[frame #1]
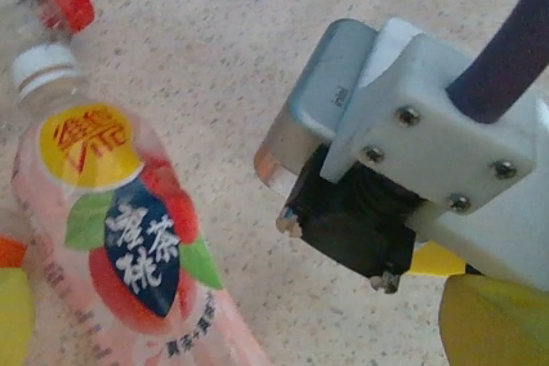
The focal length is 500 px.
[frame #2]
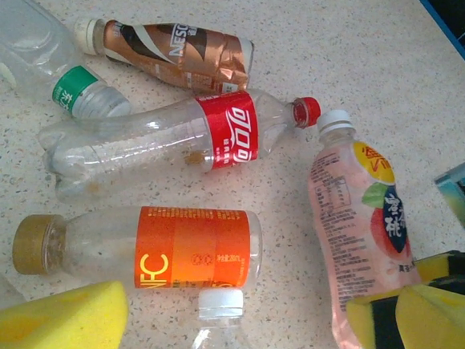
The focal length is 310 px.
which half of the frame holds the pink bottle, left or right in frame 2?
right
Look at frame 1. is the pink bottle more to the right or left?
left
